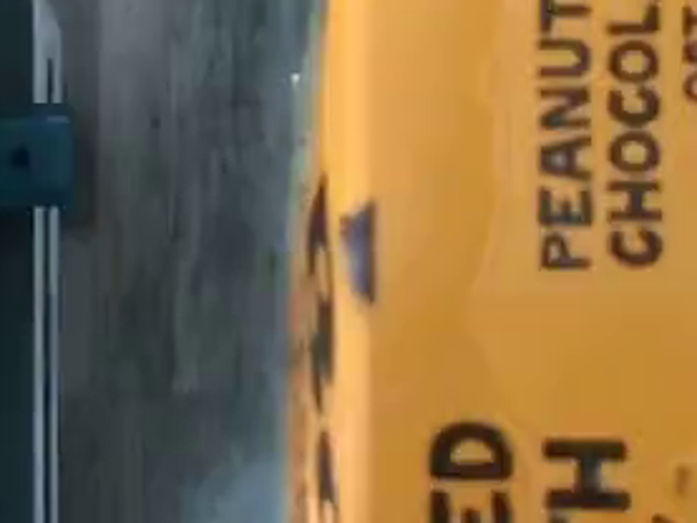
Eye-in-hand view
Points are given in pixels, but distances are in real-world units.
[INFO] distance from the spot at (101,355) to the spot at (187,197): 11.8 cm.
[INFO] depth reading for the spot at (94,411): 96.9 cm.
[INFO] the spot at (232,33) z distance from camera: 99.8 cm.
[INFO] the spot at (187,197) distance from lens: 98.6 cm.
[INFO] the spot at (89,64) range from camera: 98.9 cm.
[INFO] the spot at (101,355) z-depth: 97.2 cm.
[INFO] est. distance the spot at (99,277) to the spot at (94,411): 8.7 cm.
